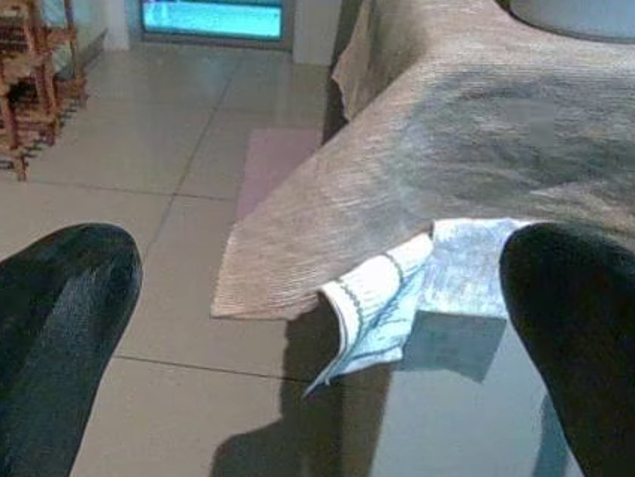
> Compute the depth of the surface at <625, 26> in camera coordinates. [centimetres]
The distance from the camera to the surface at <625, 26> is 29.2 cm.
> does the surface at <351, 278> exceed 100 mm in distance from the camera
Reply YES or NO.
YES
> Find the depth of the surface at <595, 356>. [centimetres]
The surface at <595, 356> appears at a camera distance of 8.1 cm.
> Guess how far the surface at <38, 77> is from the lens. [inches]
The surface at <38, 77> lies at roughly 56.5 in from the camera.
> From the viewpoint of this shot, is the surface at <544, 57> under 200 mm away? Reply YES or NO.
NO
